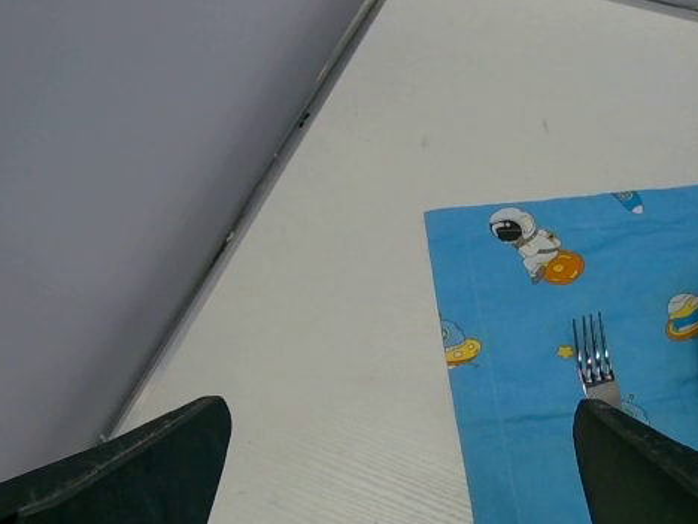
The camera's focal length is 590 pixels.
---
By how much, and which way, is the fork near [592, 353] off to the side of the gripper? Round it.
0.12 m to the right
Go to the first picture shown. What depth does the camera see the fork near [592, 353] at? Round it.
About 0.41 m
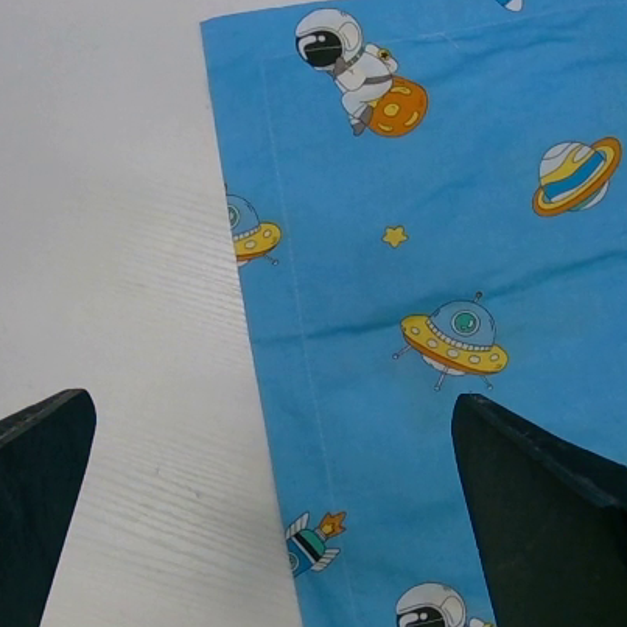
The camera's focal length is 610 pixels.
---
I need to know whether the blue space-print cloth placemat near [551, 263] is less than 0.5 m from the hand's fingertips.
Yes
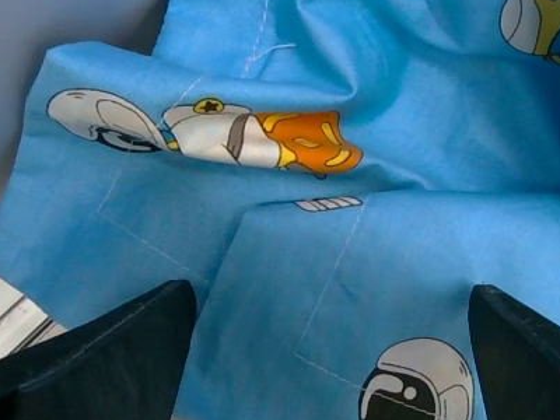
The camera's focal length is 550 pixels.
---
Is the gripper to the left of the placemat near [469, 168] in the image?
Yes
